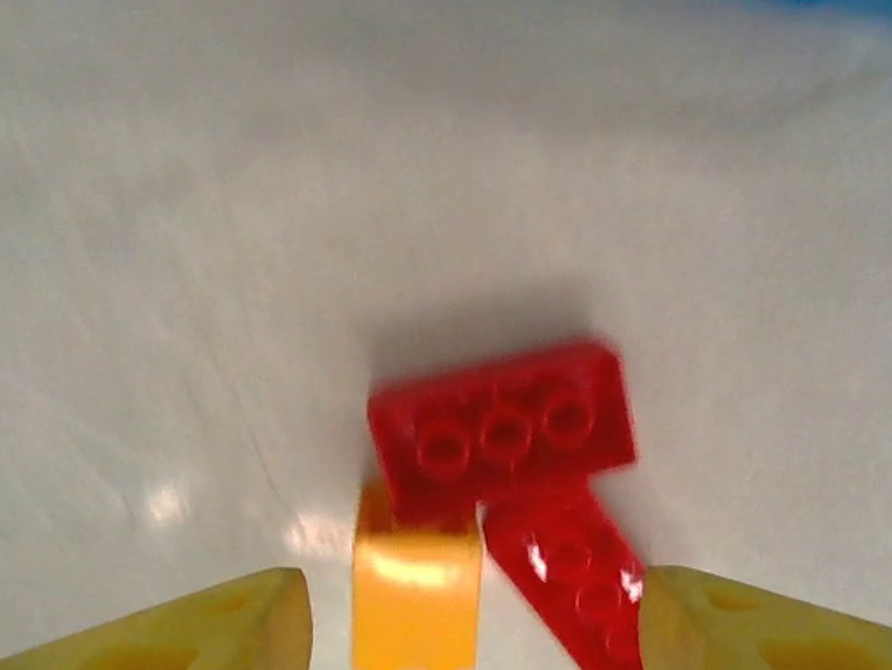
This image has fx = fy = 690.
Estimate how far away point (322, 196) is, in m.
0.176
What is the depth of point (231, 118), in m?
0.169
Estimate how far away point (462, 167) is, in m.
0.177
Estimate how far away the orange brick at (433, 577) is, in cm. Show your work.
Physical span ≈ 3.1 cm
Edge pixels: (352, 577), (480, 577)
Span in pixels = 480 - 352 = 128 px
Distance from the camera = focal length * physical span / span in pixels = 690 * 3.1 / 128 = 16.7 cm
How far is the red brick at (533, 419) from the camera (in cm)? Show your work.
Physical span ≈ 6.4 cm
Edge pixels: (379, 462), (625, 394)
Span in pixels = sqrt((625 - 379)^2 + (462 - 394)^2) = 255 px
Distance from the camera = focal length * physical span / span in pixels = 690 * 6.4 / 255 = 17.3 cm
